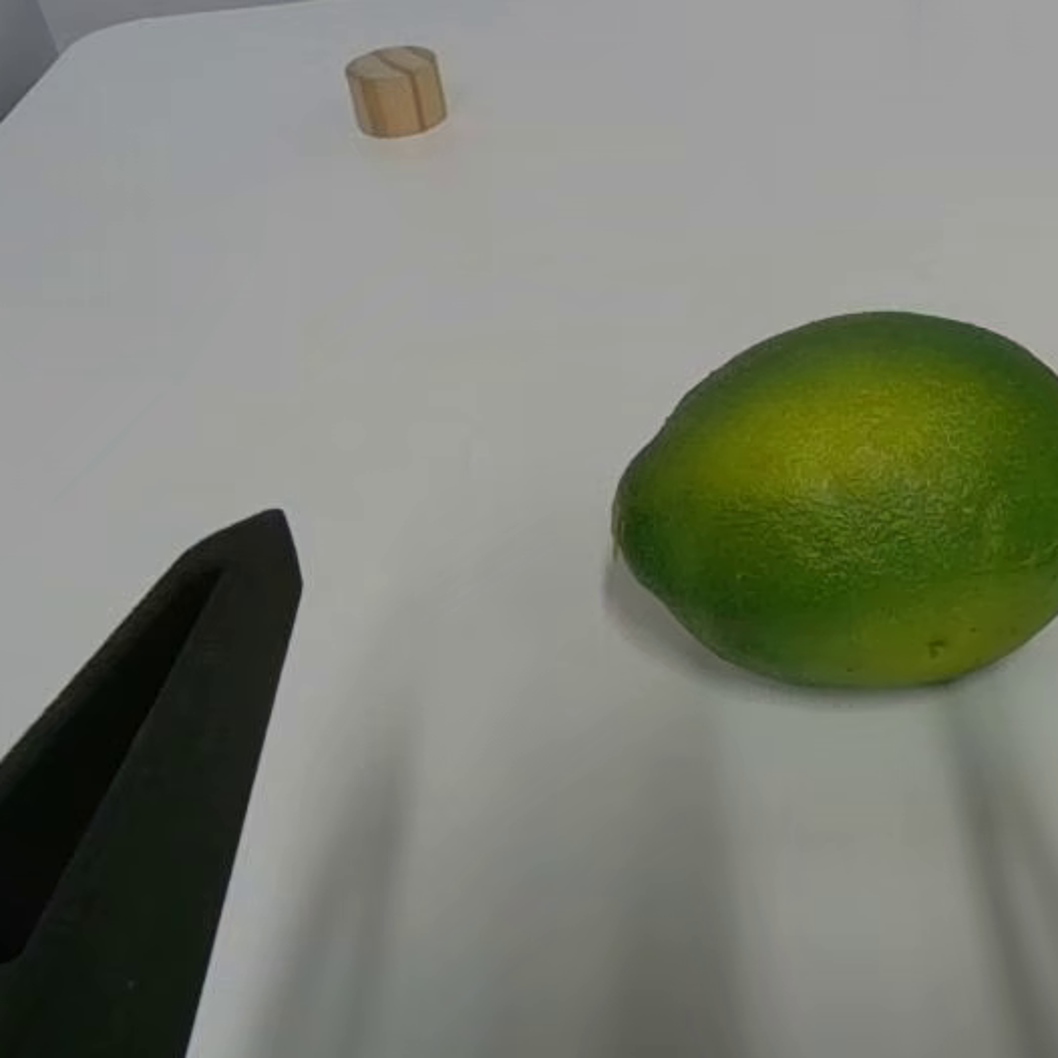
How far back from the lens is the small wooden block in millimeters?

About 450 millimetres from the camera.

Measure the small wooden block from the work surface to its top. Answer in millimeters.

I'd say 23 millimetres.

